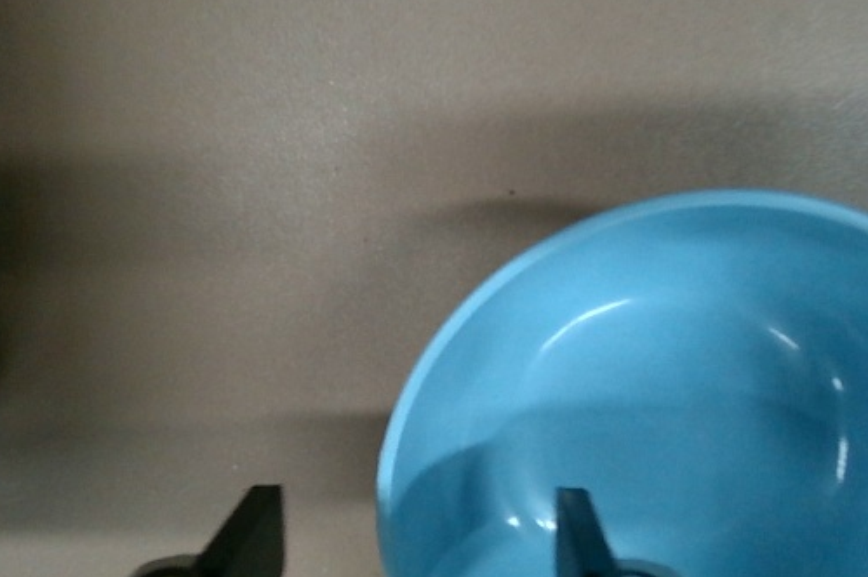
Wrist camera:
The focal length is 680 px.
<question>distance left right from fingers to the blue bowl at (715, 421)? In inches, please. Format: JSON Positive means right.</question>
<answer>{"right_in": 3.2}</answer>
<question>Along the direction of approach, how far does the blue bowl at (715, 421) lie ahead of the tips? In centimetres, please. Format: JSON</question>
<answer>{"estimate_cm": 2.1}</answer>
